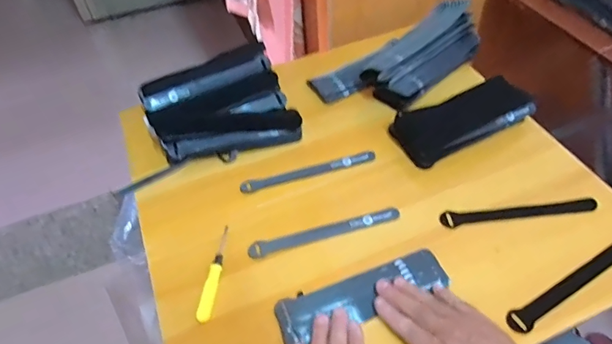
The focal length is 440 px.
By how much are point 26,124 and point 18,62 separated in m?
0.321

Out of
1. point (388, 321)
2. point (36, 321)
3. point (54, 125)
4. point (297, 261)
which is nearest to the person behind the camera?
point (388, 321)

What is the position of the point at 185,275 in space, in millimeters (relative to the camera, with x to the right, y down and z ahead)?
(-145, 124, 527)

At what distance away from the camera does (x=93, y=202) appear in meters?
1.256

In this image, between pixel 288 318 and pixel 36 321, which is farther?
pixel 36 321

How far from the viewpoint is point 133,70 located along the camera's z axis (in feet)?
6.490

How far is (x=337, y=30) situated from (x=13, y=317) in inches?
39.33

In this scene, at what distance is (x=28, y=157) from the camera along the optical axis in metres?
2.465

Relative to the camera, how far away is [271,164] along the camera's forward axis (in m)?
0.658

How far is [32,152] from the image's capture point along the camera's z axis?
8.023 feet

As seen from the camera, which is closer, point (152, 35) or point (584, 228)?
point (584, 228)

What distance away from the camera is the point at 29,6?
2.184 metres

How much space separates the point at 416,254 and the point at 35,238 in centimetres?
108.3

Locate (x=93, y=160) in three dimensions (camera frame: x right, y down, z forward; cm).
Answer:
(-123.2, -6.6, 255.6)

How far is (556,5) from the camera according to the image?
2.694 feet

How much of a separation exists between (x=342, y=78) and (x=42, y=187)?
2257 millimetres

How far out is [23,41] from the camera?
87.33 inches

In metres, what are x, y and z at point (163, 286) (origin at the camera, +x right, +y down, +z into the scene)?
(-0.167, 0.134, 0.517)

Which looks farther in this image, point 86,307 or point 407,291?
point 86,307

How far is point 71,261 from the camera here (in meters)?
1.135

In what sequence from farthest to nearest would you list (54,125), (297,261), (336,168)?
(54,125), (336,168), (297,261)

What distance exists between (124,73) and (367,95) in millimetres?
1576

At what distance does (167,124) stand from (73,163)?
7.100 feet
